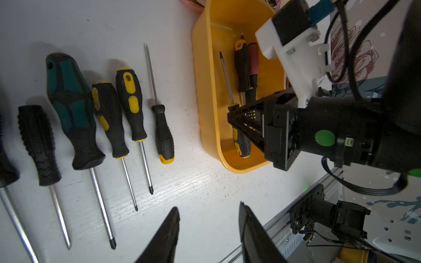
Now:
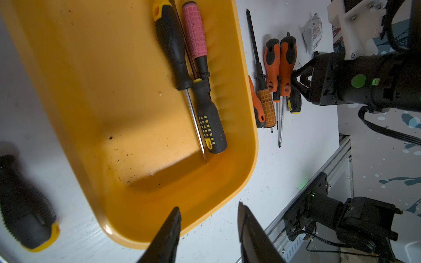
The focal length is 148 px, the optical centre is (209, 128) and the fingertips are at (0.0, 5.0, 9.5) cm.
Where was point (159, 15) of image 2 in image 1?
[240, 47]
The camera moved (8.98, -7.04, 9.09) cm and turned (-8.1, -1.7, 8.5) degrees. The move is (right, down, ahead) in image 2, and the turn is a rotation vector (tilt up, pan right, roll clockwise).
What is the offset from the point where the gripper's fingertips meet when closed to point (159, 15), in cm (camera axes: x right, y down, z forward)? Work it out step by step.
Match in image 1: (240, 47)
Lens distortion: small
With the camera's turn undone = (240, 47) rotated by (8.1, 1.7, -8.5) degrees = (233, 12)
Disparity in x = 233 - 159 = 74 px
Pixels from centre = 233 - 209 = 24 px
Depth = (focal length * move right - pixels from centre * move ahead) / disparity = (148 * 8.98 - 24 * 9.09) / 74 = (1329.04 - 218.16) / 74 = 1110.88 / 74 = 15.0 cm
Right of the camera ~ -5.1 cm
Down from the camera ~ -10.8 cm
Offset = (right, down, depth) - fingertips = (-5.1, -10.8, 15.0) - (0.0, 5.0, 9.5) = (-5.1, -15.8, 5.5) cm
If I closed now, would that point be between the fingertips? no
